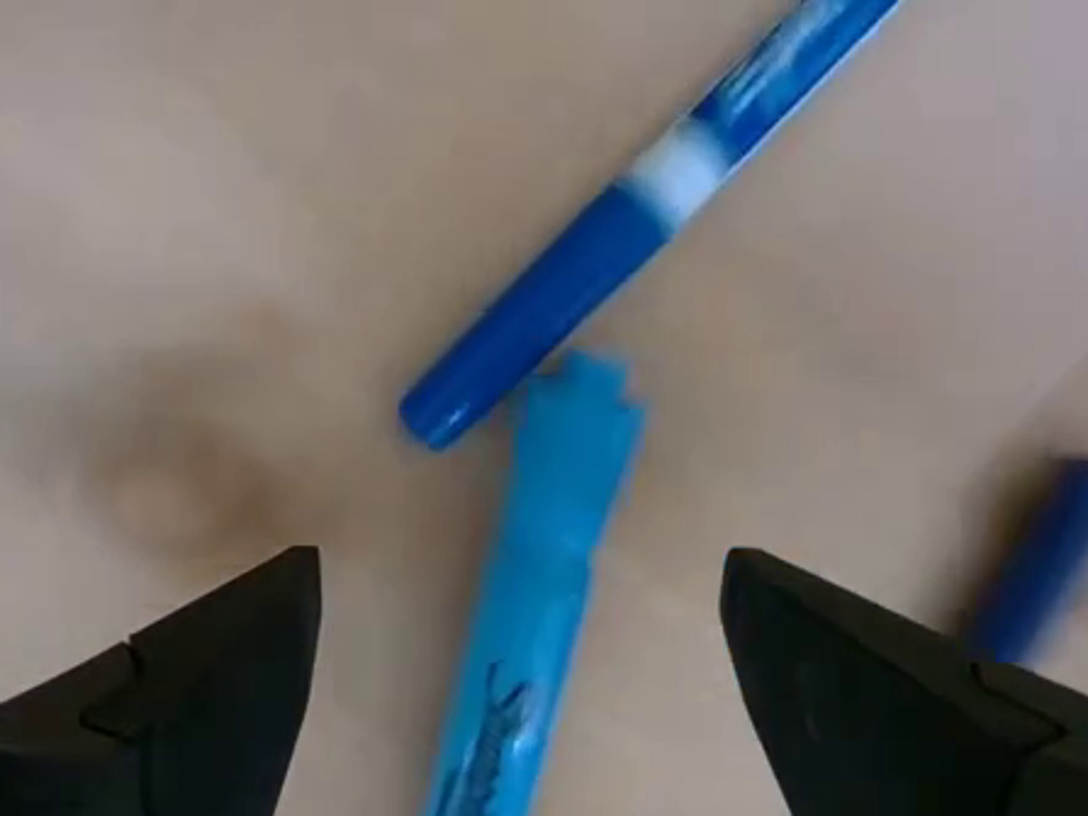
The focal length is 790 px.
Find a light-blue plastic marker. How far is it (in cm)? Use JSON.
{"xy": [578, 429], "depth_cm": 12.1}
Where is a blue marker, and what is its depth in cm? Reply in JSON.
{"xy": [653, 198], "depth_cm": 11.7}
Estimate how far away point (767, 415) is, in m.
0.13
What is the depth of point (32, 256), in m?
0.12
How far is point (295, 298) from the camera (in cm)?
12.2
